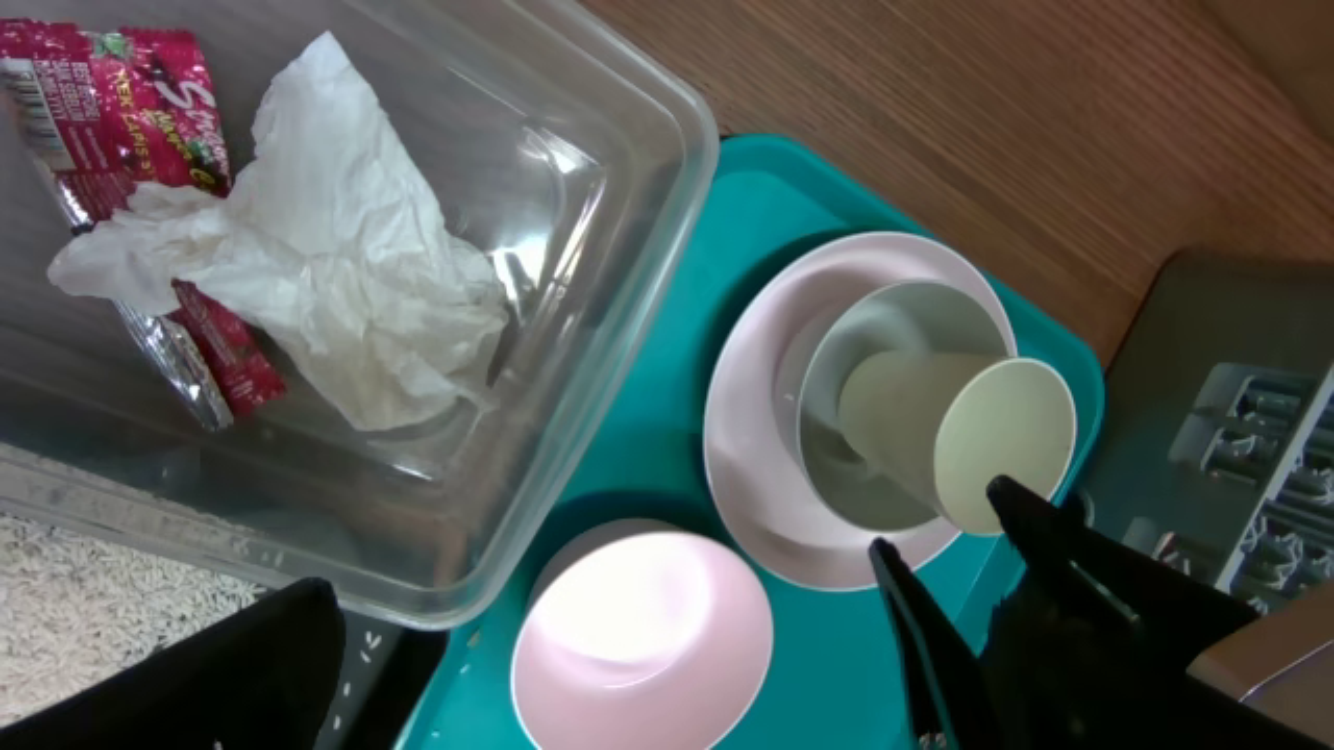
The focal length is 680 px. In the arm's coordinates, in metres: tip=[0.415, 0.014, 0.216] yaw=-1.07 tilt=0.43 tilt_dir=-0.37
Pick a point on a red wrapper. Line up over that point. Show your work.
Red wrapper: pixel (113, 101)
Spot straight below the gripper: (502, 366)
Offset right in the image ≈ -0.124 m
Offset up in the image ≈ 0.099 m
Image right, in the arm's axes = (cos(yaw), sin(yaw)) = (cos(-1.07), sin(-1.07)) = (0.480, -0.877)
Image up, in the arm's axes = (-sin(yaw), cos(yaw)) = (0.877, 0.480)
Move = offset right × image right + offset up × image up = -0.124 × (0.480, -0.877) + 0.099 × (0.877, 0.480) = (0.027, 0.156) m
Target = tip + move = (0.415, 0.014) + (0.027, 0.156) = (0.442, 0.170) m
Distance to move = √(0.027² + 0.156²) = 0.158 m
Lined up before the move (within 0.02 m)? 0.158 ≥ 0.02, so no
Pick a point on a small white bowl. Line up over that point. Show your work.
Small white bowl: pixel (647, 634)
Spot straight below the gripper: (502, 366)
Offset right in the image ≈ 0.066 m
Offset up in the image ≈ -0.138 m
Image right, in the arm's axes = (cos(yaw), sin(yaw)) = (cos(-1.07), sin(-1.07)) = (0.480, -0.877)
Image up, in the arm's axes = (-sin(yaw), cos(yaw)) = (0.877, 0.480)
Move = offset right × image right + offset up × image up = 0.066 × (0.480, -0.877) + (-0.138) × (0.877, 0.480) = (-0.089, -0.124) m
Target = tip + move = (0.415, 0.014) + (-0.089, -0.124) = (0.326, -0.110) m
Distance to move = √((-0.089)² + (-0.124)²) = 0.153 m
Lined up before the move (within 0.02 m)? 0.153 ≥ 0.02, so no
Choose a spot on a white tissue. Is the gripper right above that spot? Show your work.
White tissue: pixel (326, 253)
Spot straight below the gripper: (502, 366)
Offset right in the image ≈ -0.063 m
Offset up in the image ≈ 0.049 m
Image right, in the arm's axes = (cos(yaw), sin(yaw)) = (cos(-1.07), sin(-1.07)) = (0.480, -0.877)
Image up, in the arm's axes = (-sin(yaw), cos(yaw)) = (0.877, 0.480)
Move = offset right × image right + offset up × image up = -0.063 × (0.480, -0.877) + 0.049 × (0.877, 0.480) = (0.013, 0.079) m
Target = tip + move = (0.415, 0.014) + (0.013, 0.079) = (0.428, 0.093) m
Distance to move = √(0.013² + 0.079²) = 0.080 m
Lined up (within 0.02 m)? 0.080 ≥ 0.02, so no
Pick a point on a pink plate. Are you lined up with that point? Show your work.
Pink plate: pixel (788, 532)
Spot straight below the gripper: (502, 366)
Offset right in the image ≈ 0.143 m
Offset up in the image ≈ -0.094 m
Image right, in the arm's axes = (cos(yaw), sin(yaw)) = (cos(-1.07), sin(-1.07)) = (0.480, -0.877)
Image up, in the arm's axes = (-sin(yaw), cos(yaw)) = (0.877, 0.480)
Move = offset right × image right + offset up × image up = 0.143 × (0.480, -0.877) + (-0.094) × (0.877, 0.480) = (-0.014, -0.171) m
Target = tip + move = (0.415, 0.014) + (-0.014, -0.171) = (0.401, -0.157) m
Distance to move = √((-0.014)² + (-0.171)²) = 0.172 m
Lined up (within 0.02 m)? 0.172 ≥ 0.02, so no
